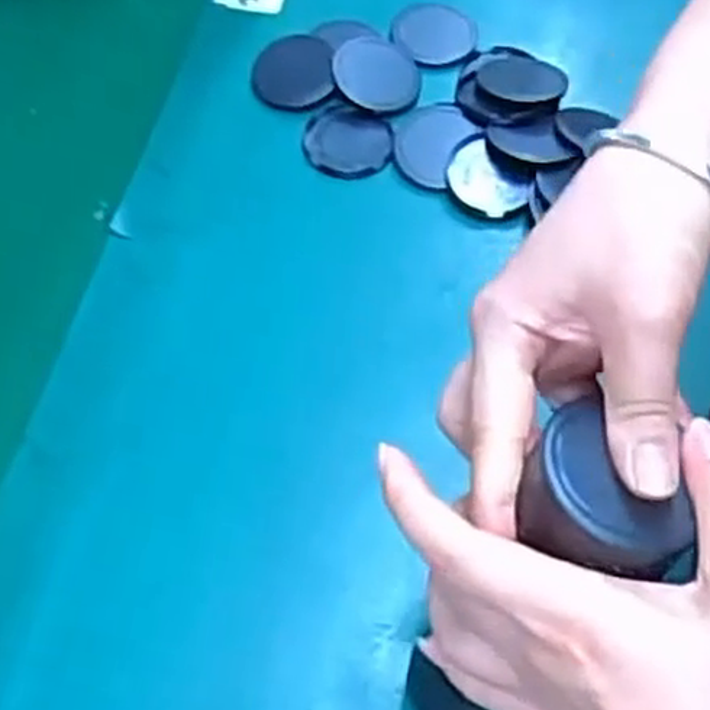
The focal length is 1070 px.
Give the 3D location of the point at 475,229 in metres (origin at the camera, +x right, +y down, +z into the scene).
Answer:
(0.064, -0.066, 0.560)

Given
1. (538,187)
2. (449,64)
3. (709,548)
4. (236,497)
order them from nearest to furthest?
1. (709,548)
2. (236,497)
3. (538,187)
4. (449,64)

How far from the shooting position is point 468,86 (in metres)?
0.596

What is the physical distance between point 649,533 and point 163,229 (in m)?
0.348

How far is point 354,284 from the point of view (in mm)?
558

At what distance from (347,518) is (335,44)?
0.930 feet

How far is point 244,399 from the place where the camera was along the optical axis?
1.737 ft

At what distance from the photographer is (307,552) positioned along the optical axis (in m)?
0.486

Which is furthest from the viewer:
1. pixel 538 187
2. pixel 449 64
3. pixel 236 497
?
pixel 449 64

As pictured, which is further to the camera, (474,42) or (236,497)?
(474,42)

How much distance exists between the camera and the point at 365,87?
1.969 feet

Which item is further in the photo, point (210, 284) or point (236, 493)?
point (210, 284)

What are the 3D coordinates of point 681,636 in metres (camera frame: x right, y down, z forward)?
(0.089, 0.076, 0.288)

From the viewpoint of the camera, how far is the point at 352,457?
0.503 m

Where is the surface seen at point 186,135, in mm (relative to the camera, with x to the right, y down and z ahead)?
(-95, -125, 609)

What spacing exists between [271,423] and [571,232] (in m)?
0.239

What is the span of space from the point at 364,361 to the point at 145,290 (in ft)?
0.392

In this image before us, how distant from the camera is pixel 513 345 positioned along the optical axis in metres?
0.326

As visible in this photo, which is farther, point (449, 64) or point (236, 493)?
point (449, 64)

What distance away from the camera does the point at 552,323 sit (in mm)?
323

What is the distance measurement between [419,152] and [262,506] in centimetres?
21.4

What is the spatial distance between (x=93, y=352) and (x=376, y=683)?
8.50 inches

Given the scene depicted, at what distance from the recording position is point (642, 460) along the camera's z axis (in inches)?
11.93
